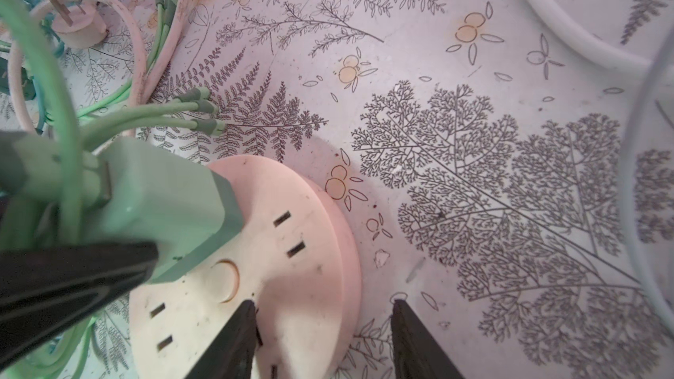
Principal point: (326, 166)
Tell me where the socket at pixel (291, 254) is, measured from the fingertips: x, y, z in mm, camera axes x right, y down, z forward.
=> -11, -19, 4
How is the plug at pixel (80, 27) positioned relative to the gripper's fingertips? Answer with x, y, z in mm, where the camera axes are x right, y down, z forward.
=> -203, -157, 129
